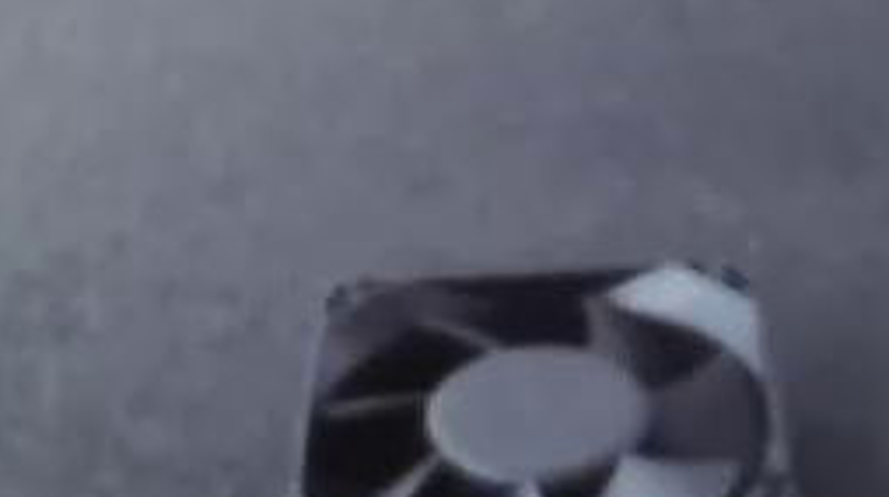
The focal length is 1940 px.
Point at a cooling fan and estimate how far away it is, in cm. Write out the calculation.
Position in the image: (544, 456)
Edges: (299, 478), (789, 458)
Apparent size = sqrt((789 - 299)^2 + (478 - 458)^2) = 490 px
True size: about 9.2 cm
Depth = focal length * true size / apparent size = 1940 * 9.2 / 490 = 36.4 cm
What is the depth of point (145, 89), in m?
0.57
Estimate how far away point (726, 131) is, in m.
0.53
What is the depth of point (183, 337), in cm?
45.7
